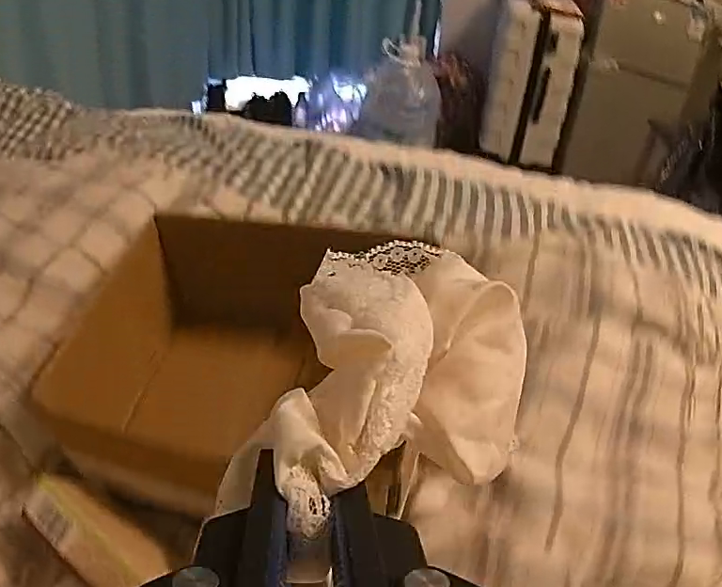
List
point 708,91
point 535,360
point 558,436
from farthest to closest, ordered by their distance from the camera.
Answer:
1. point 708,91
2. point 535,360
3. point 558,436

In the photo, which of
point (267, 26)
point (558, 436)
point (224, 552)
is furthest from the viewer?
point (267, 26)

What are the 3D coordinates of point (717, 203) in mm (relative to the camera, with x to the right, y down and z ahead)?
(930, -239, 1290)

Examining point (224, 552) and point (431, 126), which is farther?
point (431, 126)

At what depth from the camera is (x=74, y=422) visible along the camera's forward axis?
29.1cm

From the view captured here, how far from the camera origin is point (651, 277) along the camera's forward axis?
496 mm

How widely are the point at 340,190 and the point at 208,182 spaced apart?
145 millimetres

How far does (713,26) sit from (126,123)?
2.210 metres

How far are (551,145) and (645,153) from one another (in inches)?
15.27

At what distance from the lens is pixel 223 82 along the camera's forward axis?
7.062ft

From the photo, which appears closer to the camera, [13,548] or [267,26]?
[13,548]

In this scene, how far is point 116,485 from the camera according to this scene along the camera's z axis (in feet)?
1.096

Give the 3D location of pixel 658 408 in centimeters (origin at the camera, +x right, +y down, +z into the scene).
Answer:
(24.0, 8.9, 41.5)

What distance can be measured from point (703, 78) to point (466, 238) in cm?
193.9

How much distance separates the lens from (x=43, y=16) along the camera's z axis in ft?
3.797

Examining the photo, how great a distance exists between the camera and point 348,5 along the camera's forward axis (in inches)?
87.55

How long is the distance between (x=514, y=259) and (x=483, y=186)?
195mm

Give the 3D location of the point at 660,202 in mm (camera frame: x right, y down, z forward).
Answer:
(477, -146, 827)

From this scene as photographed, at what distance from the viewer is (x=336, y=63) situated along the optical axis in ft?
7.886

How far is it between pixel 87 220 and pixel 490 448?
0.447m

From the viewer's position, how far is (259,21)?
2.316 metres

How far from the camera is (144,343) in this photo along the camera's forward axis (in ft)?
1.394

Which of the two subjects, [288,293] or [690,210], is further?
[690,210]
